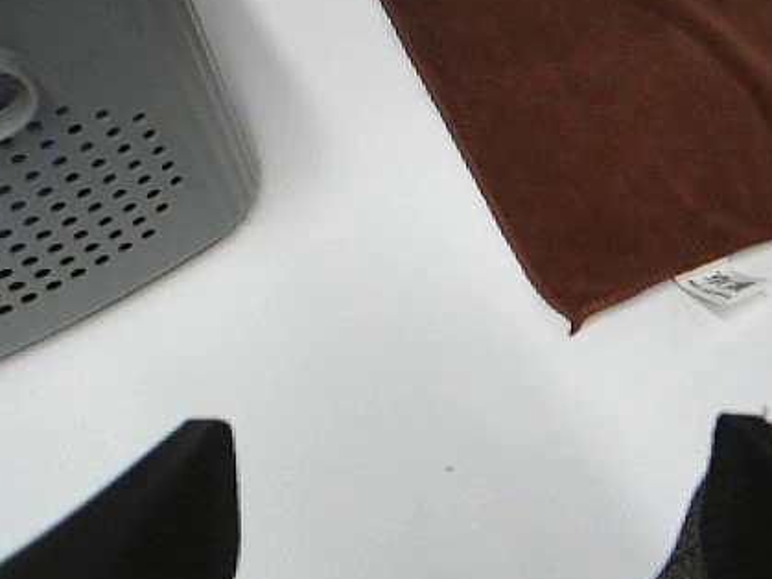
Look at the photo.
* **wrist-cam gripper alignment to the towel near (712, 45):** right by 13 cm, up by 0 cm
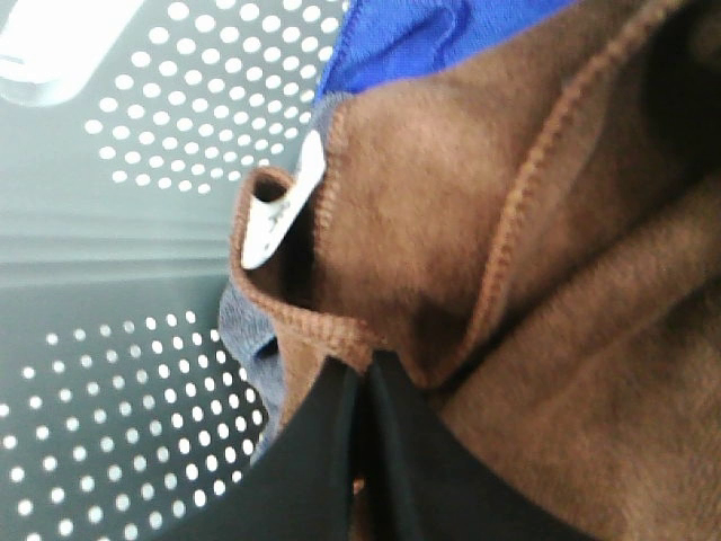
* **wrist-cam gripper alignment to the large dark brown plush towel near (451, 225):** right by 2 cm, up by 3 cm
